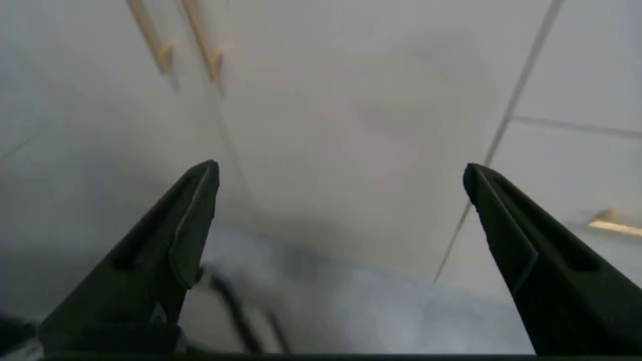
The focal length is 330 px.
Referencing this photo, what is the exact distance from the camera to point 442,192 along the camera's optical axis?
538 mm

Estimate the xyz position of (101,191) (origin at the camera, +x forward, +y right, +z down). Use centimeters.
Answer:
(85.1, -57.1, 2.9)

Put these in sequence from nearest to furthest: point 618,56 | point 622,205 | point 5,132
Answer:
point 618,56
point 622,205
point 5,132

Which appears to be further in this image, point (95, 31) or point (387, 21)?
point (95, 31)

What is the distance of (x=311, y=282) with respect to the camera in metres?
0.81

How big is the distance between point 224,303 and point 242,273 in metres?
0.23

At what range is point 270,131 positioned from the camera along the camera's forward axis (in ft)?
1.87

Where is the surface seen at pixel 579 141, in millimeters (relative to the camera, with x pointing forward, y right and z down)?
(391, 317, -47)

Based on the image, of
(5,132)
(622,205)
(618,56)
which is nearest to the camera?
(618,56)

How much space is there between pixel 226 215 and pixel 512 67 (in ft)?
2.45

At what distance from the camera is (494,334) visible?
2.298 feet

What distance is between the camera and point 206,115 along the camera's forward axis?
1.949 feet

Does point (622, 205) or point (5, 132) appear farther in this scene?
point (5, 132)

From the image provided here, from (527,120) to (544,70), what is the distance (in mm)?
68

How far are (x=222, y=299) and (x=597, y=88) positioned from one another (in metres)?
0.63

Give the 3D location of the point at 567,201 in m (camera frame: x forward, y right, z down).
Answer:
(0.465, 0.360, 0.030)

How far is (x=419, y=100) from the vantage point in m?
0.42

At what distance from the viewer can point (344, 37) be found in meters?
0.39

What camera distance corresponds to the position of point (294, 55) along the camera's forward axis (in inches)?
16.91

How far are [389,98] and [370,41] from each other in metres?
0.08

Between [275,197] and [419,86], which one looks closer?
[419,86]

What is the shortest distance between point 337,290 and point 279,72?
0.54m

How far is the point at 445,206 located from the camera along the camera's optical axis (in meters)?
0.56
